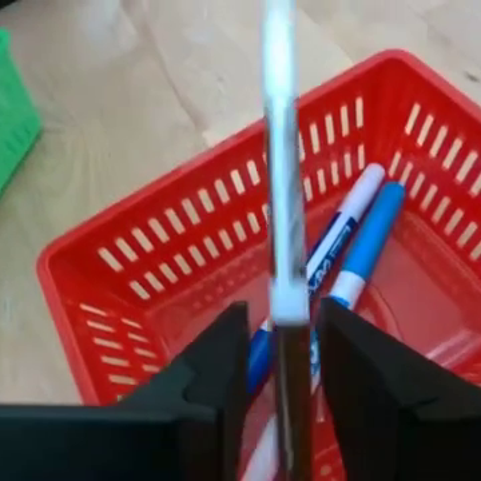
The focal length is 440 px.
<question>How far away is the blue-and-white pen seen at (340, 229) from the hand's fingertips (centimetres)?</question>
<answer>Roughly 7.0 centimetres.</answer>
